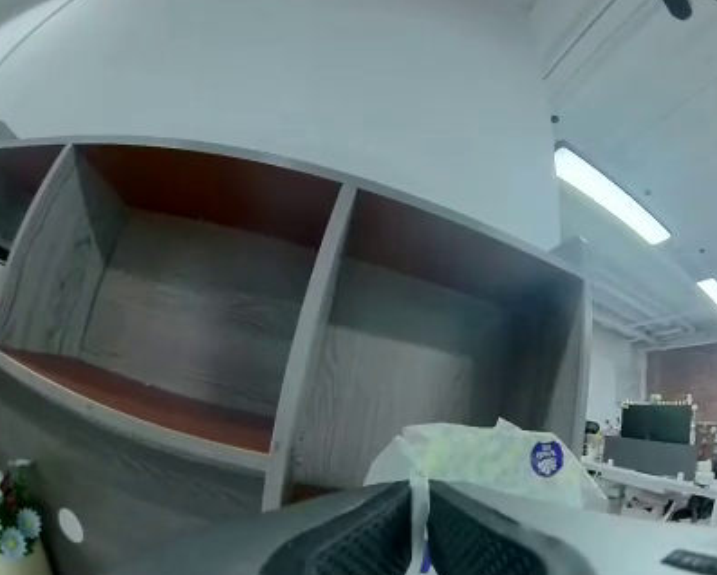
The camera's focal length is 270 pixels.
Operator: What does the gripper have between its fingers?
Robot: It is holding a pale, crinkly plastic packet with a greenish-yellow pattern and a round purple-blue logo.
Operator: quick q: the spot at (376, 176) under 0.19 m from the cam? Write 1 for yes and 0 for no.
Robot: 0
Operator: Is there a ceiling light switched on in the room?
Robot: Yes, a long ceiling light is glowing at the upper right.
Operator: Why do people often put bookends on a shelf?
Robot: Bookends keep a row of books standing upright so they don't tip over.
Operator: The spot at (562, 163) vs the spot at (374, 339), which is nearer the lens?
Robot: The spot at (374, 339).
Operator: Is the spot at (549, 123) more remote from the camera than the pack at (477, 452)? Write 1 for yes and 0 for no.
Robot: 1
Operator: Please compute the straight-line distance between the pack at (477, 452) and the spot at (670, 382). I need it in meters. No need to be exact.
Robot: 5.59 m.
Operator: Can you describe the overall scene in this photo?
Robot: The photo shows a grey wood-grain shelf unit with open compartments against a pale wall, seen from close up at a tilt. A gripper is at the bottom with a light-coloured plastic packet, and some flowers are at the lower left. On the right, the room opens up to a desk with a dark monitor, a brick wall and bright ceiling lights.
